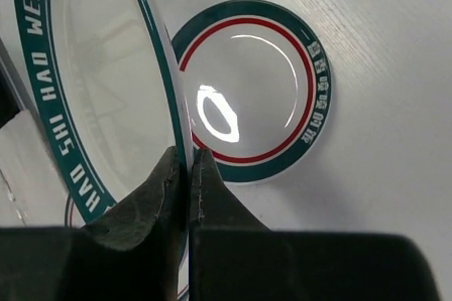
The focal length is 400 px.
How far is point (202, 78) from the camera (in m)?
0.456
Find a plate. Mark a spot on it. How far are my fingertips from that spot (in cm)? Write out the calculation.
Where the fingertips would meet: at (189, 157), depth ≈ 14.9 cm
Plate: at (252, 61), depth ≈ 43.3 cm
Forward = object depth − fingertip depth = 43.3 − 14.9 = 28.4 cm
Right of the fingertips ≈ 5.8 cm
Down from the fingertips ≈ -6.8 cm
Total distance = √(forward² + right² + down²) = √(28.4² + 5.8² + (-6.8)²) = 29.8 cm
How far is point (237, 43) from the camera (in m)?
0.441
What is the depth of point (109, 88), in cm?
22.1
